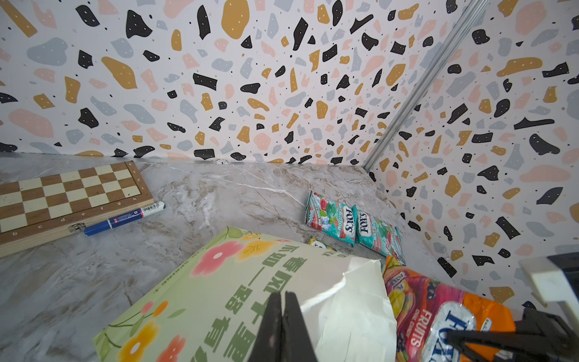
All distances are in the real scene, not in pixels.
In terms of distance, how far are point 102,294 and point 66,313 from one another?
0.041 metres

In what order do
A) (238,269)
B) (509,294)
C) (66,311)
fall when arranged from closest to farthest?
1. (238,269)
2. (66,311)
3. (509,294)

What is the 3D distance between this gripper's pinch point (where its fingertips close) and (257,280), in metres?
0.068

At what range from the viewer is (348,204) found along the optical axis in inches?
26.10

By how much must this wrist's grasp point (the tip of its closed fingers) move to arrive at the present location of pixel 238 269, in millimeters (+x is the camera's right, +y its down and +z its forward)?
(-40, 13, 83)

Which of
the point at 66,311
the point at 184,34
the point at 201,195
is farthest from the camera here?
the point at 201,195

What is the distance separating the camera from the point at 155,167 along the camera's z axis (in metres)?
0.512

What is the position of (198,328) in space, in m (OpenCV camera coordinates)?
(-0.063, 0.092, 0.146)

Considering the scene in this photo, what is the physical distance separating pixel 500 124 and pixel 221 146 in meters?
0.773

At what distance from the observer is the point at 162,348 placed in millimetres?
155

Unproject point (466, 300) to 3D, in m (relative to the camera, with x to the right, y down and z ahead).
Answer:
(0.224, 0.126, 0.251)

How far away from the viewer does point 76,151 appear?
47.7cm

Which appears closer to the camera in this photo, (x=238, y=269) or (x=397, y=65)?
(x=238, y=269)

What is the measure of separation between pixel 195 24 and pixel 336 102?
0.415 metres

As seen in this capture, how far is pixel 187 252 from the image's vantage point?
0.399 metres

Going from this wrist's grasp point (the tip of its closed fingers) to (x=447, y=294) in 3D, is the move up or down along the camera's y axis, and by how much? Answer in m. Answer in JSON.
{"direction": "down", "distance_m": 0.074}

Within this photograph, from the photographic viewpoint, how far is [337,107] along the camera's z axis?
0.651 meters

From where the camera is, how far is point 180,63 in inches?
17.12

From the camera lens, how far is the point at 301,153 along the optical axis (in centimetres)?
73.4

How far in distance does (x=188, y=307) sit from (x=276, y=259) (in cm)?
8.2

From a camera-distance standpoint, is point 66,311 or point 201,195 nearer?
point 66,311

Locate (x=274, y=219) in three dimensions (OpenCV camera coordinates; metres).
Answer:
(-0.029, 0.069, 0.523)

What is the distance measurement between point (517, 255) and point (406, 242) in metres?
0.245

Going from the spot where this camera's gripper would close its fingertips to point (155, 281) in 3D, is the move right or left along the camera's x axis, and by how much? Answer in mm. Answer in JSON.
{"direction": "left", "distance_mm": 225}

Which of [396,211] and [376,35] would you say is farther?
[396,211]

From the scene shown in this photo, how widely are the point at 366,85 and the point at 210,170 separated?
1.742 ft

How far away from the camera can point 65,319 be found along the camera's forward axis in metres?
0.285
